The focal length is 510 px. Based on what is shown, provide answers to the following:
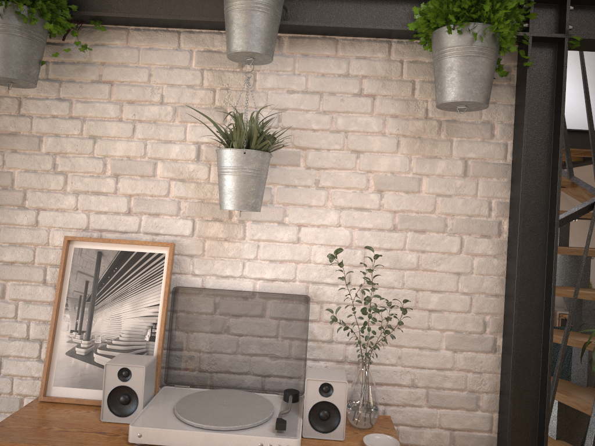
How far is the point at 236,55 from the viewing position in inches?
68.7

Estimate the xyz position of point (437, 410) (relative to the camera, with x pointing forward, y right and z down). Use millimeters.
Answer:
(1892, 516, 771)

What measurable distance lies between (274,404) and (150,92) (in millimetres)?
1227

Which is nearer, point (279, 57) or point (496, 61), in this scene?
point (496, 61)

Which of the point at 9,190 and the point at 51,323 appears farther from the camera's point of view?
the point at 9,190

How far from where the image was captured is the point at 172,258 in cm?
188

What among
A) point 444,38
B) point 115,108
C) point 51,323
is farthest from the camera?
point 115,108

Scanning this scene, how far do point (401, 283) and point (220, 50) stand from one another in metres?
1.11

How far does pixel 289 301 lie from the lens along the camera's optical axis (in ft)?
6.26

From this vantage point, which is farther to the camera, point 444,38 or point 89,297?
point 89,297

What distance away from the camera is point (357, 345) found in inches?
69.1

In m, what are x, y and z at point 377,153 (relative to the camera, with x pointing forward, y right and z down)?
(1.92, 0.30, -0.18)

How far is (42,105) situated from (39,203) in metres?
0.37

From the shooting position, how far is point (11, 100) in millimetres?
1981

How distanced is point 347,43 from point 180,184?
82 centimetres

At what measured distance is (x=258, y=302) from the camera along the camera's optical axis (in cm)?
191

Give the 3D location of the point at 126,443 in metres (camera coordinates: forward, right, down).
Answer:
(1.52, -0.51, 0.72)

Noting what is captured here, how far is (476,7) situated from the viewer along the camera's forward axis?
1.63m

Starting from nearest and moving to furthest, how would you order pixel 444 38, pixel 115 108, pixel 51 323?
pixel 444 38 → pixel 51 323 → pixel 115 108

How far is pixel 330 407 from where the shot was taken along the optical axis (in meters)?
1.65

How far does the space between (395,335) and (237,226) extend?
72 cm

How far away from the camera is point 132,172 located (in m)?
1.96

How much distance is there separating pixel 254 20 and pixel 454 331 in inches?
51.5
